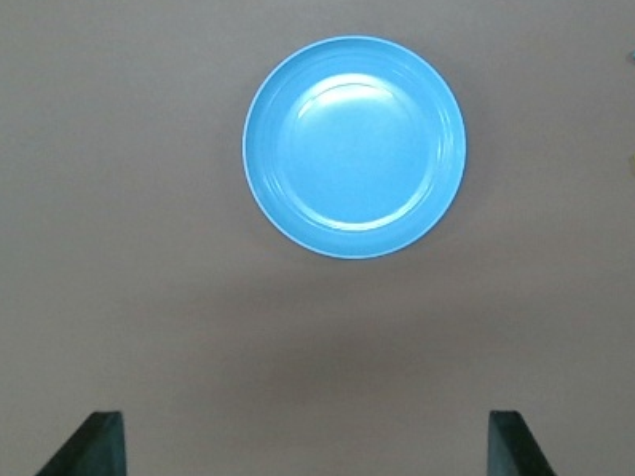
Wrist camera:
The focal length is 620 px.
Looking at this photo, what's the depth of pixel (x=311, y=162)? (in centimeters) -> 56.3
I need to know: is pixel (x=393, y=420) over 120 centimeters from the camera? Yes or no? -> No.
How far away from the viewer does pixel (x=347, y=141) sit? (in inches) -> 22.0
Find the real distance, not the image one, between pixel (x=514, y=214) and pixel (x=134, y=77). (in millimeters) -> 373
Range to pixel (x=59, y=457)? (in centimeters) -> 13.3
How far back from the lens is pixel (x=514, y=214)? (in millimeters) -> 571
